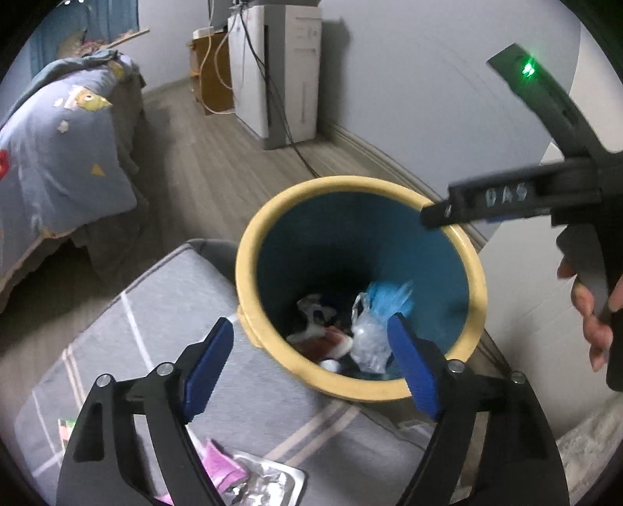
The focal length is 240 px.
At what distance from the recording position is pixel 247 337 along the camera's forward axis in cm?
20.0

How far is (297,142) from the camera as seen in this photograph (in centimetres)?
88.3

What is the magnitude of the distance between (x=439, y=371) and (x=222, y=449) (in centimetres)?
18.4

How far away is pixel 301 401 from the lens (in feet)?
0.56

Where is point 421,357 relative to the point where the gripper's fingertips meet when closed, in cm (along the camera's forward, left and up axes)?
(-5.4, -4.1, -0.2)

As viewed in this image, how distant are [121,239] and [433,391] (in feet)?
2.36

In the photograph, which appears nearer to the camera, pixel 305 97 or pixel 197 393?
pixel 197 393

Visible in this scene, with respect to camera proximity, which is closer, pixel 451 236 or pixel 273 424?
pixel 273 424

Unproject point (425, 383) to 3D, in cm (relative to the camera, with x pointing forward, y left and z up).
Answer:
(6.7, -3.9, -4.4)

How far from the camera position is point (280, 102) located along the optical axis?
0.71 metres

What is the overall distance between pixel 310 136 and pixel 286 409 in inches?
37.55

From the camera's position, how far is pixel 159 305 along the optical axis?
0.703 ft

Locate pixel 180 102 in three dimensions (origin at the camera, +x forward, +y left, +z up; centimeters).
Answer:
(139.1, 103.6, 121.4)

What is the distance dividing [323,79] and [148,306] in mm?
957

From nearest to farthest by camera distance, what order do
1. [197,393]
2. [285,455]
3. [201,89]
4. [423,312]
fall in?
[197,393] → [285,455] → [423,312] → [201,89]

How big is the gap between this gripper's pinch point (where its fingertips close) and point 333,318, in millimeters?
293

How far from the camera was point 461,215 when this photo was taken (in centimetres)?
10.0

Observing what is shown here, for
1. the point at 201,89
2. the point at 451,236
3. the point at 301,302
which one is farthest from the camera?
the point at 201,89

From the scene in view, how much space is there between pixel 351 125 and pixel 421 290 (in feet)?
2.30

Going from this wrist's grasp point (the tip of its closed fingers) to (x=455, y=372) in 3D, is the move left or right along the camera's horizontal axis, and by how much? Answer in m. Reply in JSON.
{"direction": "right", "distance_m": 0.050}

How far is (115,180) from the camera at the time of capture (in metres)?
0.36

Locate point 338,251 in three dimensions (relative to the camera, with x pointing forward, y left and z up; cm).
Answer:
(37.8, -4.3, 0.8)

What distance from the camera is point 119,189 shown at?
37.9cm

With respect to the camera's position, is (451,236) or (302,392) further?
(451,236)

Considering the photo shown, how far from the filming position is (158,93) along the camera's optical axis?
1793 mm

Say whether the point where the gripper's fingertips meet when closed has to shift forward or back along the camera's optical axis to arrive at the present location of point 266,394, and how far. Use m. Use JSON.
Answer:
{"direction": "forward", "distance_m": 0.042}

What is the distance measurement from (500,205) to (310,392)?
185mm
